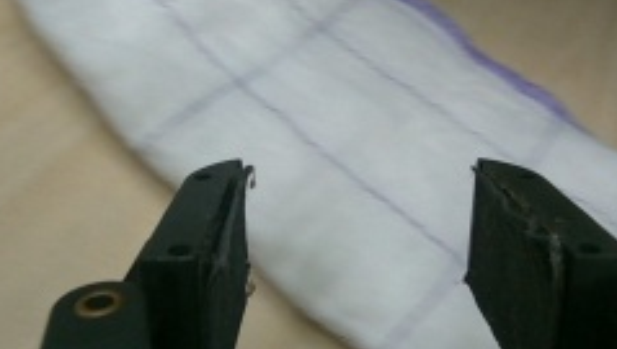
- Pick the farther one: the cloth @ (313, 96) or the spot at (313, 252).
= cloth @ (313, 96)
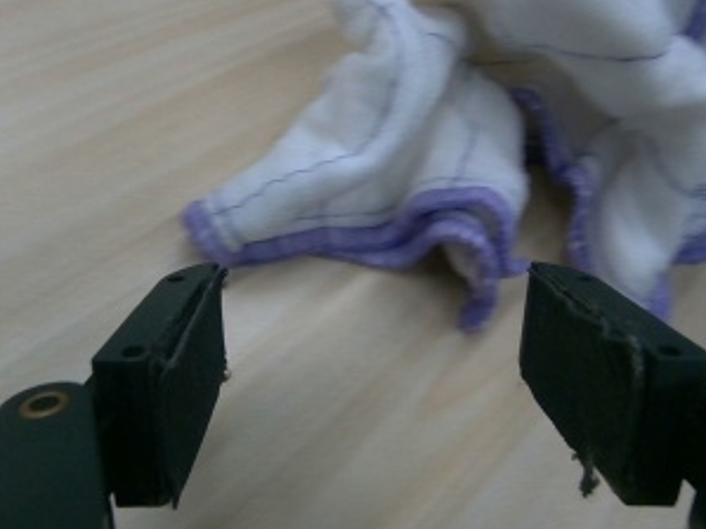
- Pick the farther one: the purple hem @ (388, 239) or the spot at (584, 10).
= purple hem @ (388, 239)
